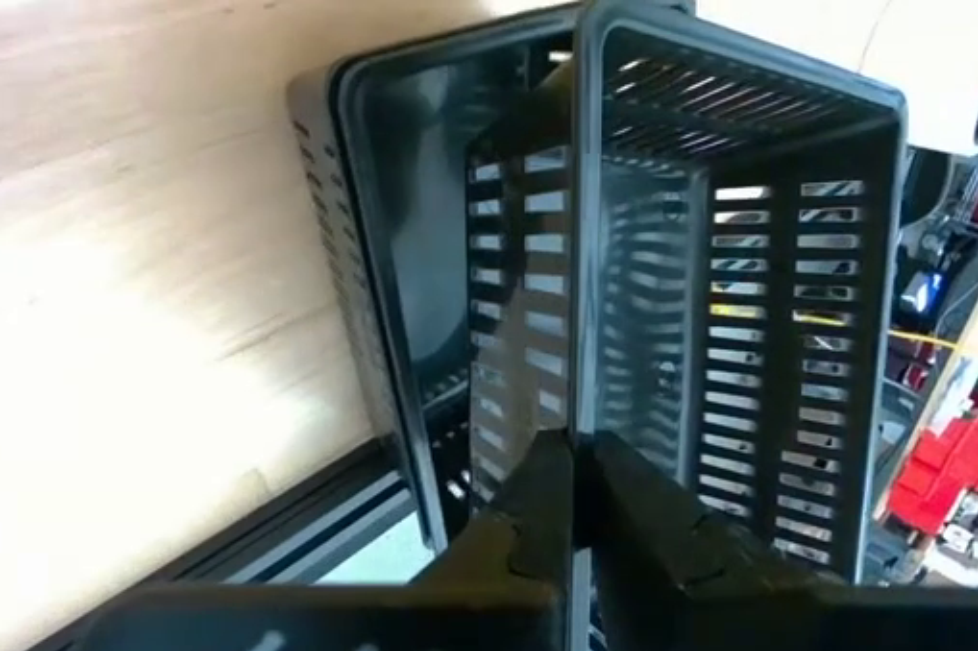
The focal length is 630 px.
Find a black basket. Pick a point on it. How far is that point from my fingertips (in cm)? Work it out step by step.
Where the fingertips would meet: pixel (575, 457), depth ≈ 10.9 cm
Black basket: pixel (683, 179), depth ≈ 18.7 cm
Ahead = object depth − fingertip depth = 18.7 − 10.9 = 7.8 cm
Right of the fingertips ≈ 3.9 cm
Down from the fingertips ≈ -6.9 cm
Total distance = √(ahead² + right² + down²) = √(7.8² + 3.9² + (-6.9)²) = 11.1 cm
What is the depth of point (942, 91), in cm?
36.7
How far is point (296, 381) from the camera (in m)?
0.199
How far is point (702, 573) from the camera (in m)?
0.061
